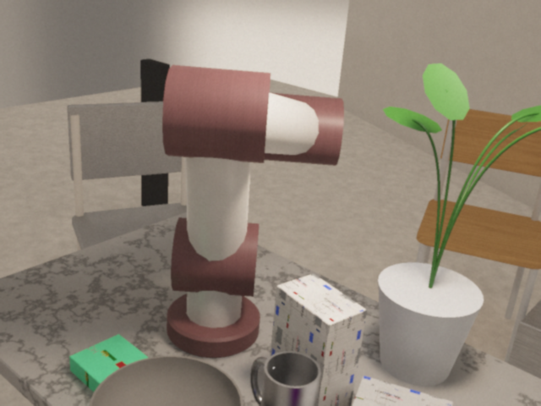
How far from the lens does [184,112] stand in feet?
2.30

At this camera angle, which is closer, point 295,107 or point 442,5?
point 295,107

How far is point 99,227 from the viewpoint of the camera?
2.09 metres

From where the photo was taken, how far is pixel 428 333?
0.84 meters

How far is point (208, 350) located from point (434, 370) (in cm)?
32.3

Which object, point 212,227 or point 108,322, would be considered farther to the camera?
point 108,322

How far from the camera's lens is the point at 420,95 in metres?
4.65

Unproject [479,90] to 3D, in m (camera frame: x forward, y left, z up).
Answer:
(4.096, -1.384, 0.746)

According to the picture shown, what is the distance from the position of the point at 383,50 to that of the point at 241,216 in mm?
4474

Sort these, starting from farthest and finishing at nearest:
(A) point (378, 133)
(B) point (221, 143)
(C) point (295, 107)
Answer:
(A) point (378, 133) > (C) point (295, 107) > (B) point (221, 143)

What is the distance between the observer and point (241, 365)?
2.956 ft

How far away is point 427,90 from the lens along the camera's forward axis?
76.6 centimetres

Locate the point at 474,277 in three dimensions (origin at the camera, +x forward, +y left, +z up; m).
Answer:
(2.936, -0.968, -0.351)

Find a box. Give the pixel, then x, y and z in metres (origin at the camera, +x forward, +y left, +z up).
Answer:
(320, 333), at (0.751, -0.061, -0.158)

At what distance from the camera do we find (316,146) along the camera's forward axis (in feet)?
3.19

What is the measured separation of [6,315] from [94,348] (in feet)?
0.64

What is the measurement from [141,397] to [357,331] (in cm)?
29.3

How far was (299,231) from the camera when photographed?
3244 mm
